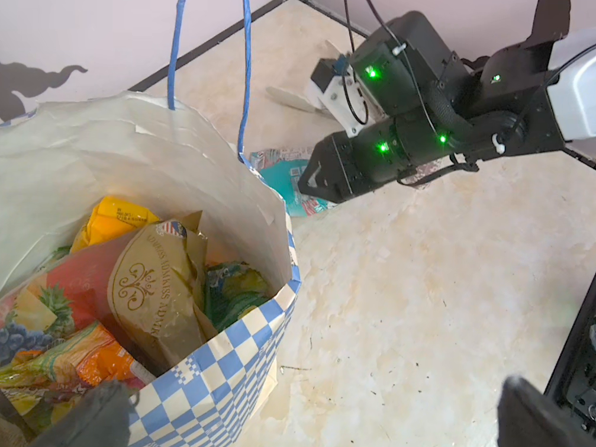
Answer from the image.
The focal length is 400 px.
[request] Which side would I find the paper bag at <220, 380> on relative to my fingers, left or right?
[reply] Left
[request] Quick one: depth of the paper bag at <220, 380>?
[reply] Roughly 0.227 m
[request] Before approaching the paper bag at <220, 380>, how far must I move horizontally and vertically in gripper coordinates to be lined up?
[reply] 0.050 m left, 0.110 m down
